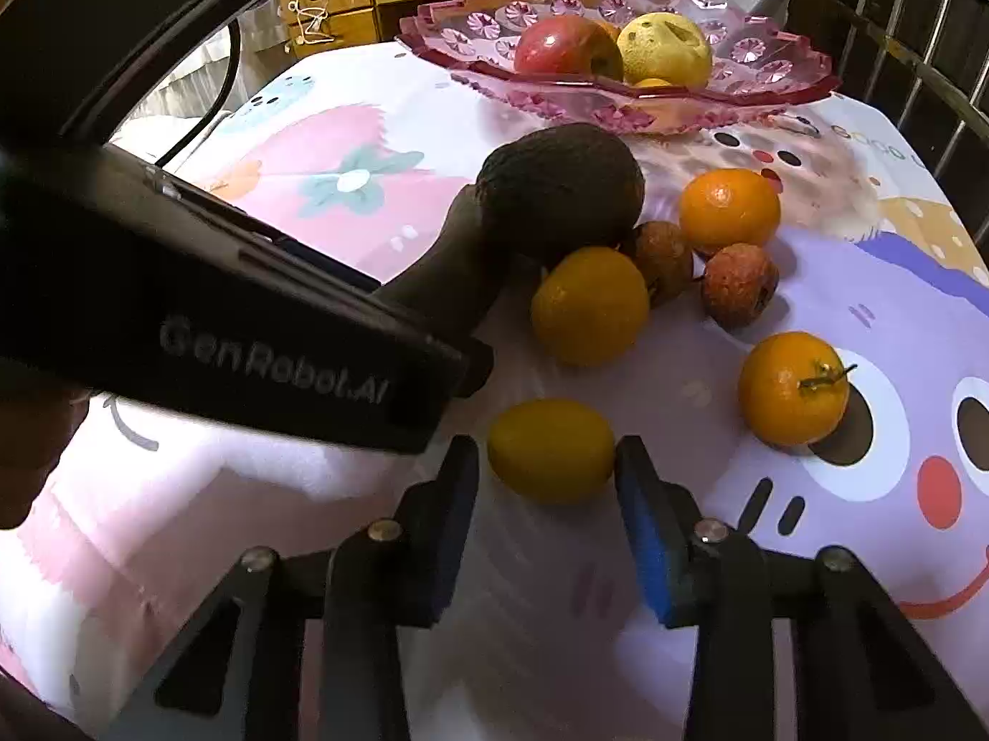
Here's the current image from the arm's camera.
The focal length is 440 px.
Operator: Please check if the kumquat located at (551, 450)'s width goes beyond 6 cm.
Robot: No
